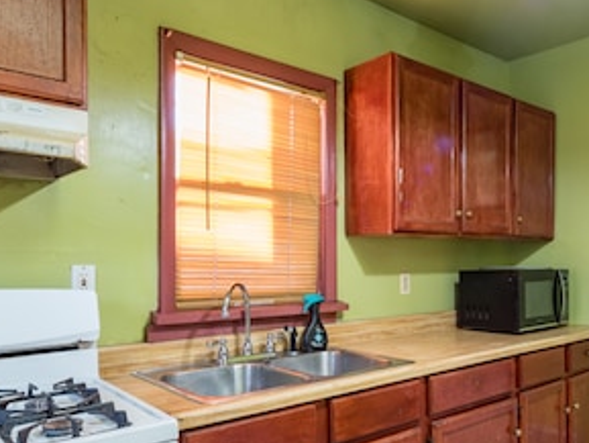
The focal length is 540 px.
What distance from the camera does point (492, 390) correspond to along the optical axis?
205cm

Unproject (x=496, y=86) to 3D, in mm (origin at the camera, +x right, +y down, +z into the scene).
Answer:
(1264, -819, 3285)

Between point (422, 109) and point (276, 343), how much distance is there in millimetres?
1203

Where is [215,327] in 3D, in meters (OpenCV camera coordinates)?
(-0.29, 0.41, 2.07)

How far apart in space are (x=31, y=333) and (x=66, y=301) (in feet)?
0.41

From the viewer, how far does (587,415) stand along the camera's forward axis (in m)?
2.54

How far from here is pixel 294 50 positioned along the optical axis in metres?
2.40

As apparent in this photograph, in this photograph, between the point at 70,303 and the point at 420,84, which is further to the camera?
the point at 420,84

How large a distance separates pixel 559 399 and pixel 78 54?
238cm

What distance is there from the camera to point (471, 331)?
8.77ft

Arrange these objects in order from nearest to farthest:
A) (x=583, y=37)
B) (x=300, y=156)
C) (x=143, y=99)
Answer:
(x=143, y=99) < (x=300, y=156) < (x=583, y=37)

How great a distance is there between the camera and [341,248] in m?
2.48

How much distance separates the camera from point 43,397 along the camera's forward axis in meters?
1.44

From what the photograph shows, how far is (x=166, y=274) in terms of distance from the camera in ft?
6.48

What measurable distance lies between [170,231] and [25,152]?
622 millimetres

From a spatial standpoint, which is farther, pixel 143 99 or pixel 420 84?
pixel 420 84

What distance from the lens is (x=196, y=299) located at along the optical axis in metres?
2.05

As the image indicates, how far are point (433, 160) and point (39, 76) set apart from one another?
1.56 m

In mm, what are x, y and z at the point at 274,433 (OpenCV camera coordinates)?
(-49, 597, 1477)

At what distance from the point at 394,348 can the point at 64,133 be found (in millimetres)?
1474

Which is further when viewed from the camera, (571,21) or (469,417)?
(571,21)

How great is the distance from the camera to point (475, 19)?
2.77m

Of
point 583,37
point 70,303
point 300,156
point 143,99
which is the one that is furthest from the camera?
point 583,37
